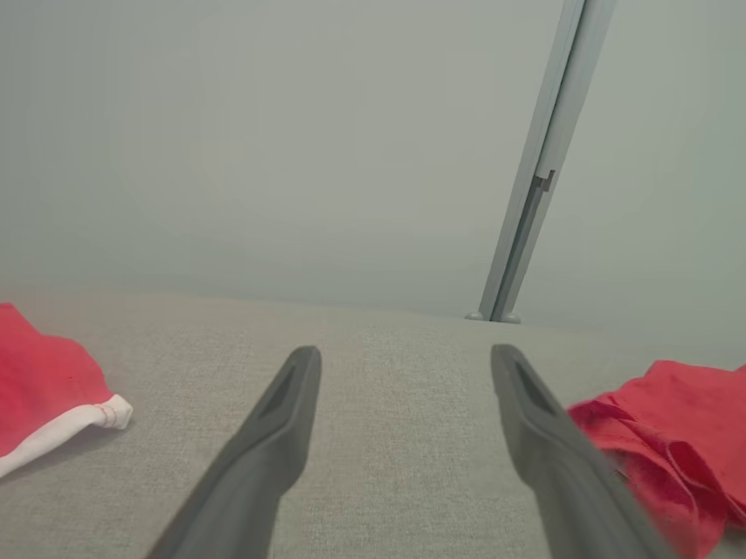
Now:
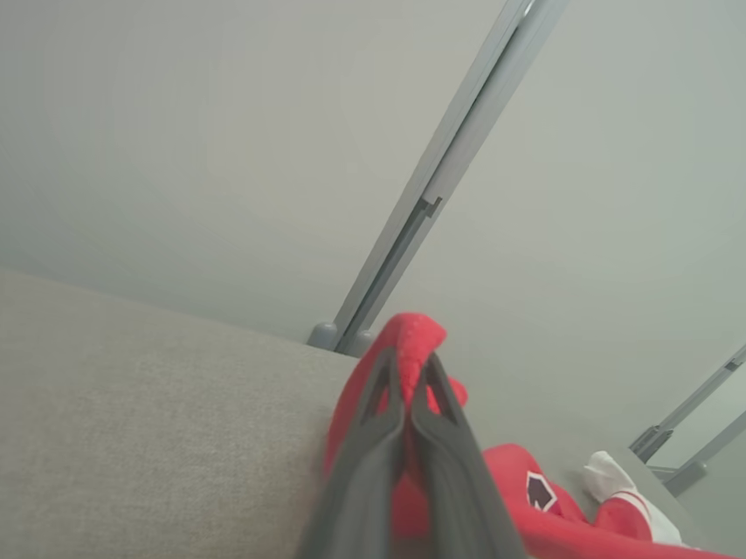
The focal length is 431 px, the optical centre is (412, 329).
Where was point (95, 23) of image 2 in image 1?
[262, 116]
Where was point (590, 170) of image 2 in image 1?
[701, 97]
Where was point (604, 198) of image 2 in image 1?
[727, 120]
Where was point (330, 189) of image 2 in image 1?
[454, 190]
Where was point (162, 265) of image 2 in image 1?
[337, 288]
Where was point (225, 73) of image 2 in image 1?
[356, 122]
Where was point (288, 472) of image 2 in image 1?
[482, 387]
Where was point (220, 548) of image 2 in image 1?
[449, 430]
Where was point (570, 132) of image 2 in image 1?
[669, 67]
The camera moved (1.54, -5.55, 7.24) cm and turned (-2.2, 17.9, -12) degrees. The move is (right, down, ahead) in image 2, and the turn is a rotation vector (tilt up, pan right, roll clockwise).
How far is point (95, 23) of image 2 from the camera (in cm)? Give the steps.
In image 1: (262, 116)
Lens distortion: too large to triangulate
Estimated depth ≈ 40.6 cm
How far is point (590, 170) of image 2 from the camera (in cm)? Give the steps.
In image 1: (701, 97)
Lens distortion: too large to triangulate
Estimated depth ≈ 68.6 cm
